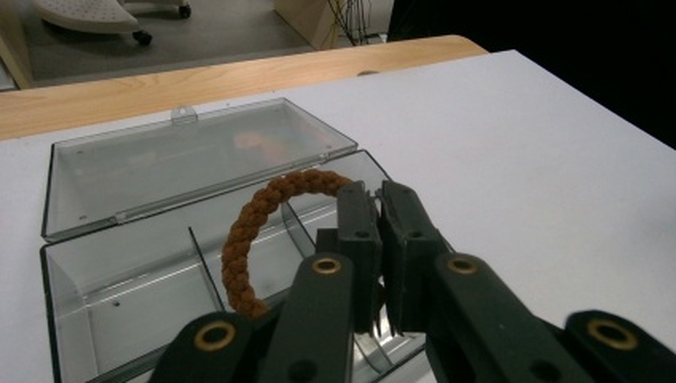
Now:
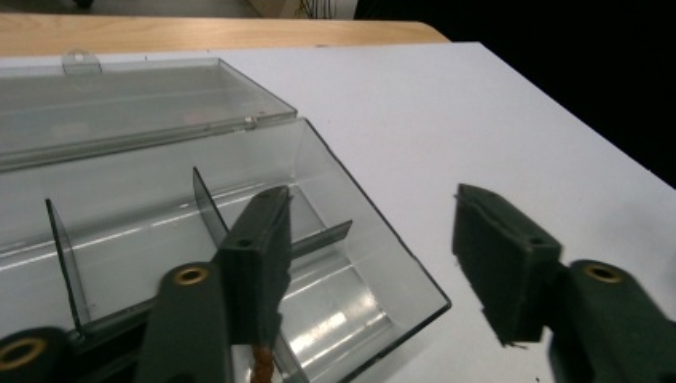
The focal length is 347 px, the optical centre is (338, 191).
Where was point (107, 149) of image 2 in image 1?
[227, 188]
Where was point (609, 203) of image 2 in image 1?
[654, 201]
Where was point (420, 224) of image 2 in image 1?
[466, 231]
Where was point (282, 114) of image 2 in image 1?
[347, 147]
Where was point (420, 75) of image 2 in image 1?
[458, 92]
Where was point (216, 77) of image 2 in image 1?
[284, 115]
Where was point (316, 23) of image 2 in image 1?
[358, 49]
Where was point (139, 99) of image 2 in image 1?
[229, 140]
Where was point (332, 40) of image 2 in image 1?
[374, 65]
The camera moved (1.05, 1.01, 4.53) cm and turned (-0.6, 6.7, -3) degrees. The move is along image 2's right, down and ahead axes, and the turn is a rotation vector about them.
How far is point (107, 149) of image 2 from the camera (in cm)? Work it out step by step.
Match in image 1: (227, 188)
Lens distortion: small
Without the rotation = (227, 188) rotated by (0.6, -6.7, 3) degrees = (181, 177)
Shift in x = 181 - 107 = 74 px
Pixels from centre = 181 - 338 = -157 px
Depth = (focal length * move right - pixels from centre * move ahead) / shift = (347 * 1.05 - (-157) * 4.53) / 74 = (364.35 - (-711.21)) / 74 = 1075.56 / 74 = 14.5 cm
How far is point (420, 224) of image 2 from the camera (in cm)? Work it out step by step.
Match in image 1: (466, 231)
Lens distortion: small
Without the rotation = (466, 231) rotated by (0.6, -6.7, 3) degrees = (419, 231)
Shift in y = 231 - 224 = 7 px, too small to triangulate
Estimated depth: about 22.8 cm
